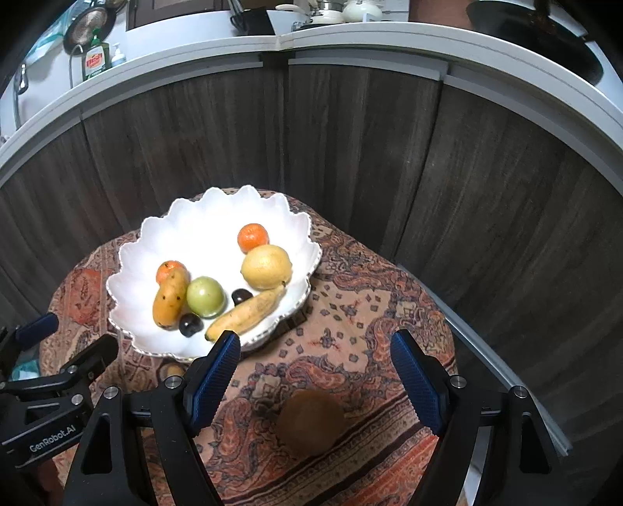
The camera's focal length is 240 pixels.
Along the viewing direction, how far away is the spot at pixel (x=377, y=323)? In mm, please.
282 mm
Of the two, the spot at pixel (x=178, y=132) and the spot at pixel (x=379, y=342), which one is farther back?
The spot at pixel (x=178, y=132)
what depth is the spot at pixel (x=498, y=219) at
In mm, please.
226 mm
How much is the distance from the spot at pixel (x=498, y=219) to the spot at pixel (x=263, y=355)? In mm, please.
323 mm
